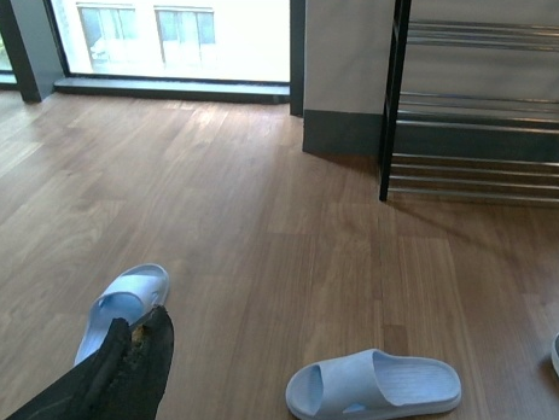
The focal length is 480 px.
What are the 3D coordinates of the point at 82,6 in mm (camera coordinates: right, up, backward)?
(-731, 759, -1873)

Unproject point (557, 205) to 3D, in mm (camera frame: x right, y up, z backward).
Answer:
(621, 10, -1026)

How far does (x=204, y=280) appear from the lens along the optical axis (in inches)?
33.61

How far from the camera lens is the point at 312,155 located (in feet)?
4.25

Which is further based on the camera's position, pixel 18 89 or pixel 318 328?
pixel 18 89

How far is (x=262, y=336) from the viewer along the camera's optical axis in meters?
0.74

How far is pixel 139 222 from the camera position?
3.385 ft

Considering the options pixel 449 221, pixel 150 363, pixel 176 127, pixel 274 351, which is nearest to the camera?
pixel 150 363

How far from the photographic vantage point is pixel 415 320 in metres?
0.75

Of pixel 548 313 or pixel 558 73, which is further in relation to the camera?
pixel 558 73

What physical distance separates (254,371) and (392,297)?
0.27 m

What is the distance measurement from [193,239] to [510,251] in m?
0.61

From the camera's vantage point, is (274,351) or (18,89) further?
(18,89)

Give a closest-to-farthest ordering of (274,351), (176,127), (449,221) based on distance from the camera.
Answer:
(274,351), (449,221), (176,127)

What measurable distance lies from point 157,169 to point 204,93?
1.806 ft

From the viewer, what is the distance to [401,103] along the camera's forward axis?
1227 millimetres

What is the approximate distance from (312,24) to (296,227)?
521 millimetres

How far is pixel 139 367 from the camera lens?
0.09m

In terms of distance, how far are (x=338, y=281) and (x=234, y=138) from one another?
2.329 ft

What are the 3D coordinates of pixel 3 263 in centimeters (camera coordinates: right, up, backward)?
(-50.7, -10.0, -92.3)

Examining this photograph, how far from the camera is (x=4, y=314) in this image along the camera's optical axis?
0.80 meters

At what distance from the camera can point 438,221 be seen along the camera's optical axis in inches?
38.86

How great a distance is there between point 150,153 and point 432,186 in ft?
2.45
